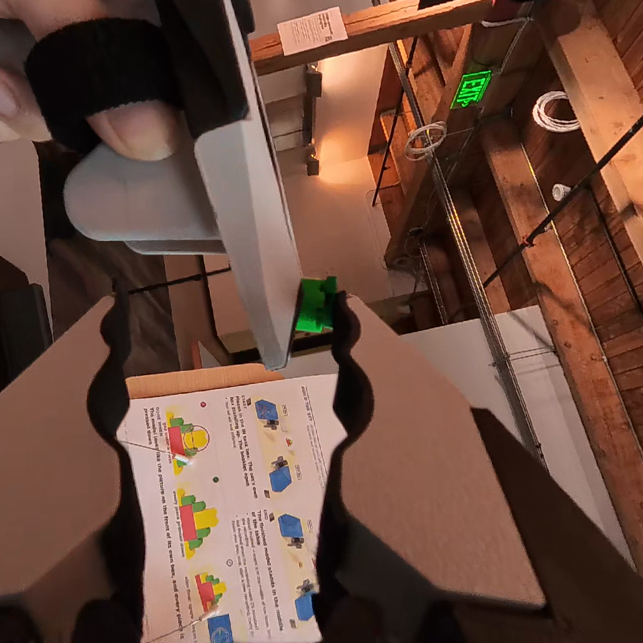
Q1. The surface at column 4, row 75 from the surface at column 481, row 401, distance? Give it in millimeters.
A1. 4959 mm

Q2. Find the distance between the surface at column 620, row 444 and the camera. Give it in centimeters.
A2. 415.1 cm

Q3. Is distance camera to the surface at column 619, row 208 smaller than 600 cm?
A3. yes

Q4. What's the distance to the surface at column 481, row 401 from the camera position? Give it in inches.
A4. 189.4 in

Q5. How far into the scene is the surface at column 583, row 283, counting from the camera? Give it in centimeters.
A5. 441.3 cm

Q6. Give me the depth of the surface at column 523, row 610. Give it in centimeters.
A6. 6.5 cm

